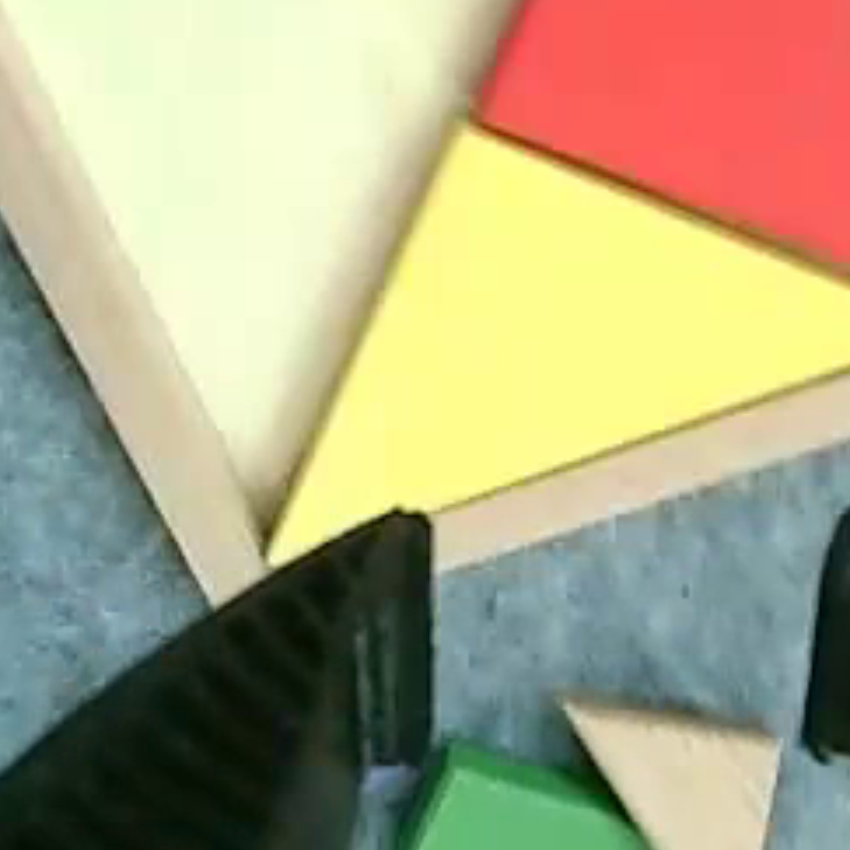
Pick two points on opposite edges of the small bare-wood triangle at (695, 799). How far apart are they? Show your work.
Actual size ≈ 2.4 cm
Endpoints: (644, 834), (778, 744)
Size in pixels = √((778 - 644)² + (834 - 744)²) = 161 px
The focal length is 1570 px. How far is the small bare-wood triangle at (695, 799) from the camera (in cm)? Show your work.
Depth = focal length × actual size / size in pixels = 1570 × 2.4 / 161 = 23.4 cm
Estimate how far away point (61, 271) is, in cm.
20.0
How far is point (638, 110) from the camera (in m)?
0.193
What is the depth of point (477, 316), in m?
0.203
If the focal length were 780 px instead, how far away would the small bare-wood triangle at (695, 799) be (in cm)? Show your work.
Depth = focal length × actual size / size in pixels = 780 × 2.4 / 161 = 11.6 cm
